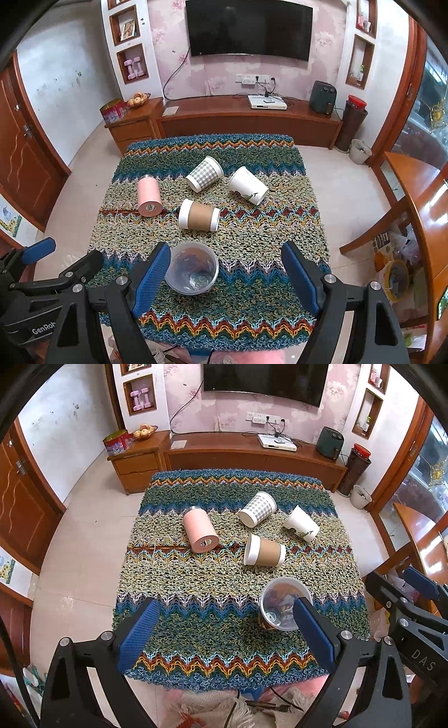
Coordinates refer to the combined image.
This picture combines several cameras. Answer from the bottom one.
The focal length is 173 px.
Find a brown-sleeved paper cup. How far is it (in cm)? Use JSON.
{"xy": [264, 550], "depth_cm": 35.5}
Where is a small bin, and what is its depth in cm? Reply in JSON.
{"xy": [360, 497], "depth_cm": 135.6}
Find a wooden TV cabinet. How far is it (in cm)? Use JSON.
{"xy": [252, 452], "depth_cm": 124.4}
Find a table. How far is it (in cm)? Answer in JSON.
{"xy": [224, 649], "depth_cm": 31.0}
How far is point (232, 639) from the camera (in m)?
0.322
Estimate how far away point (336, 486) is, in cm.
147.8
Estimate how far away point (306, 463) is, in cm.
129.6
